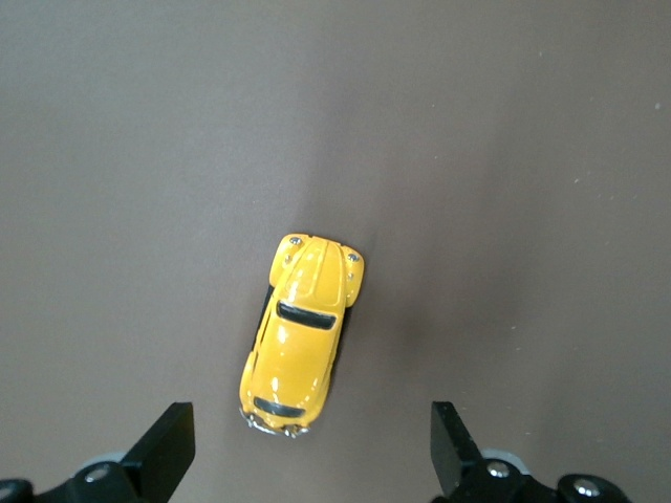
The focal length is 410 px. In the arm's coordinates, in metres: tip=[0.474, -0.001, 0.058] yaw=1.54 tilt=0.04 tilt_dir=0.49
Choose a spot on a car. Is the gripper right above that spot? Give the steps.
Car: pixel (302, 335)
Where the gripper would land: (316, 374)
Error right in the picture ~ -0.007 m
Error up in the picture ~ 0.020 m
Picture right, in the arm's axes = (cos(yaw), sin(yaw)) = (cos(1.54), sin(1.54)) = (0.031, 1.000)
Picture up, in the arm's axes = (-sin(yaw), cos(yaw)) = (-1.000, 0.031)
Move = error right * picture right + error up * picture up = -0.007 * (0.031, 1.000) + 0.020 * (-1.000, 0.031) = (-0.020, -0.006) m
Target = tip + move = (0.474, -0.001) + (-0.020, -0.006) = (0.454, -0.007) m
Distance to move = sqrt((-0.020)**2 + (-0.006)**2) = 0.021 m
Lined up (within 0.02 m)? 0.021 >= 0.02, so no
